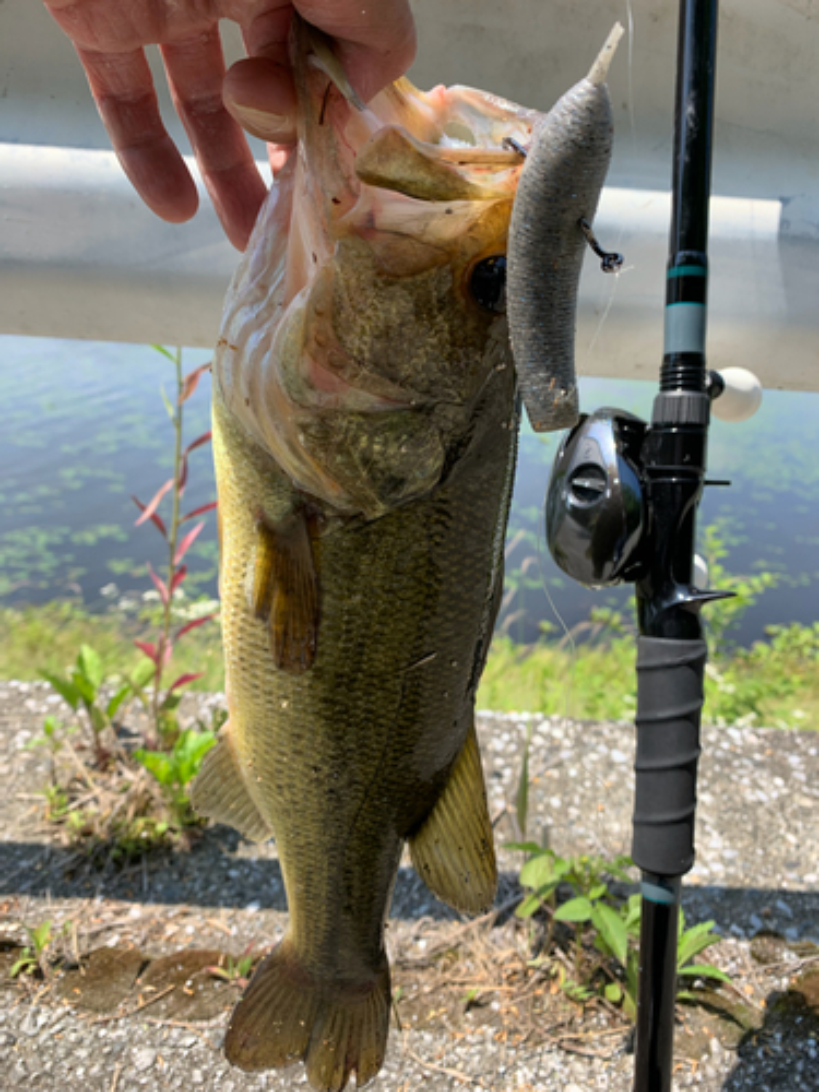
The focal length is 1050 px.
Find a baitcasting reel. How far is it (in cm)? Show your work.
Position in the image: (616, 485)
Endpoints: (555, 560), (730, 368)
Apparent size = √((730 − 555)² + (560 − 368)²) = 260 px
True size ≈ 8.8 cm
Depth = focal length × true size ÷ apparent size = 1050 × 8.8 ÷ 260 = 35.5 cm
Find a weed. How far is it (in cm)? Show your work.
Position in the image: (175, 564)
Endpoints: (162, 743), (180, 350)
Apparent size = √((180 − 162)² + (743 − 350)²) = 393 px
True size ≈ 27.2 cm
Depth = focal length × true size ÷ apparent size = 1050 × 27.2 ÷ 393 = 72.7 cm
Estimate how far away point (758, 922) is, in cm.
63.4
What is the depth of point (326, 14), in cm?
26.9
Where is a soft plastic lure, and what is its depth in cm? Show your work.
Position in the image: (555, 243)
Endpoints: (533, 426), (616, 25)
Apparent size = √((616 − 533)² + (426 − 25)²) = 409 px
True size ≈ 8.9 cm
Depth = focal length × true size ÷ apparent size = 1050 × 8.9 ÷ 409 = 22.8 cm
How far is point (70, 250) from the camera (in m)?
0.441
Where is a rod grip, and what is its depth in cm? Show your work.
Position in the image: (667, 754)
Endpoints: (662, 874), (671, 641)
Apparent size = √((671 − 662)² + (874 − 641)²) = 233 px
True size ≈ 8.3 cm
Depth = focal length × true size ÷ apparent size = 1050 × 8.3 ÷ 233 = 37.4 cm
